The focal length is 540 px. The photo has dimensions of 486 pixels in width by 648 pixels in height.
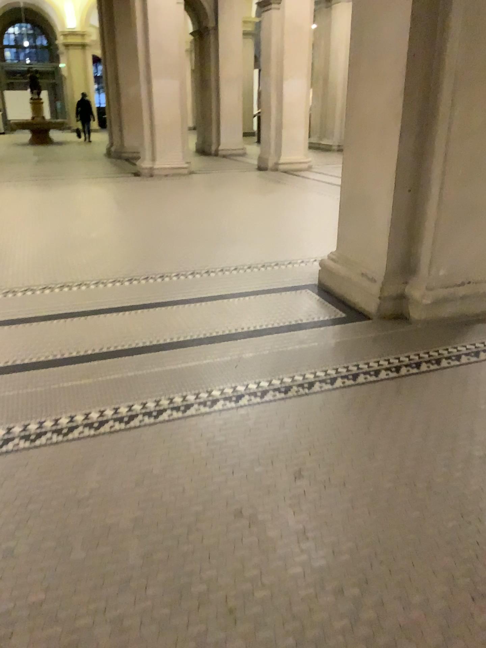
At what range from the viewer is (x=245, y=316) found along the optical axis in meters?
3.51

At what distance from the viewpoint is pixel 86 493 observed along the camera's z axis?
1.88 metres

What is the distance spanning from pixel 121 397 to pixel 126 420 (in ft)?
0.66

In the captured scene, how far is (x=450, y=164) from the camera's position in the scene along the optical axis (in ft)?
10.1

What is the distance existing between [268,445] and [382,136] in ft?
6.89

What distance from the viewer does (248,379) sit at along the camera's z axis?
8.79 ft

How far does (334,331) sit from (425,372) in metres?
0.67

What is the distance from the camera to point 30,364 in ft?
9.28

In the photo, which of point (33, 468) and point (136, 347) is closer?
point (33, 468)

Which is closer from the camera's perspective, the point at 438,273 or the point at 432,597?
the point at 432,597

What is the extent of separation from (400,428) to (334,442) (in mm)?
316

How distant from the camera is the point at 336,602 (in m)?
1.45

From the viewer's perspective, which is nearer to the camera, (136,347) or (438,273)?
(136,347)

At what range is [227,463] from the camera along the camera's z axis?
6.68 feet

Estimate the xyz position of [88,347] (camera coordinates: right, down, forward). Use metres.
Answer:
(-0.87, 0.17, 3.04)

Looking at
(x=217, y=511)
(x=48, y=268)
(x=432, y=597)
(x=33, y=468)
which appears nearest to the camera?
(x=432, y=597)

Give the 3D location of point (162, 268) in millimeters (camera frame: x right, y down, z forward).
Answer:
(-669, -407, 4508)

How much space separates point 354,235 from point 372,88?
93cm

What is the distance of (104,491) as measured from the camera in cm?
189

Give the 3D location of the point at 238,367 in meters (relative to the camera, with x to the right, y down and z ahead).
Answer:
(-0.02, 0.26, 2.82)

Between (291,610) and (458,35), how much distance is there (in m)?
2.89

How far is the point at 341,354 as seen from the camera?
297 centimetres

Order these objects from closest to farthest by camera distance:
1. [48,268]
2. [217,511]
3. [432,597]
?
[432,597] < [217,511] < [48,268]
